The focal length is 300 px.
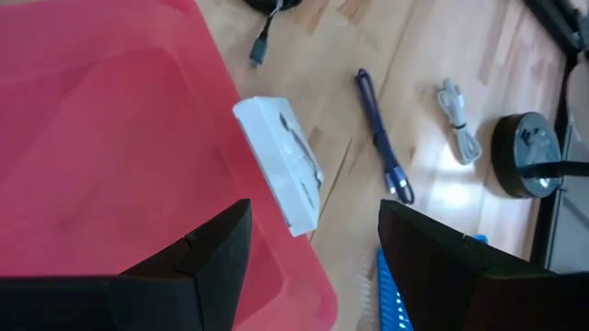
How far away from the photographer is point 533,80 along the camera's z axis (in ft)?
1.616

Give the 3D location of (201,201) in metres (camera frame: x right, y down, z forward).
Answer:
(-0.074, 0.031, 0.241)

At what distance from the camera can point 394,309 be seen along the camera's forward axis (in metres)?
0.297

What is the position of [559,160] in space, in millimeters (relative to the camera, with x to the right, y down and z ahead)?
(398, -4, 443)

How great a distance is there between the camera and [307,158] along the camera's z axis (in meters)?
0.228

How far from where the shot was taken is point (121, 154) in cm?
21.9

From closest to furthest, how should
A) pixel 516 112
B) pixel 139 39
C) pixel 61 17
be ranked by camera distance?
1. pixel 61 17
2. pixel 139 39
3. pixel 516 112

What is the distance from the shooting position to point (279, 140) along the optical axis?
17.3cm

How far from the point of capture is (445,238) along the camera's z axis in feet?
0.235

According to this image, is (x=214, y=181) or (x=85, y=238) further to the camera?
(x=214, y=181)

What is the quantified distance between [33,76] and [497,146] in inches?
20.10

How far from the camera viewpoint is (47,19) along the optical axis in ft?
0.528

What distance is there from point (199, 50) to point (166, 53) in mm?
44

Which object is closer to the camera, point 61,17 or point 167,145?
point 61,17

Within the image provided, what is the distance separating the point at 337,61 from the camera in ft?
1.035

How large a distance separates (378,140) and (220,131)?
0.548ft

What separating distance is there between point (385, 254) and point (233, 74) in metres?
0.214

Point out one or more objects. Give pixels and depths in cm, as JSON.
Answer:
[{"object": "packet", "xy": [281, 165], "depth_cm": 17.1}]
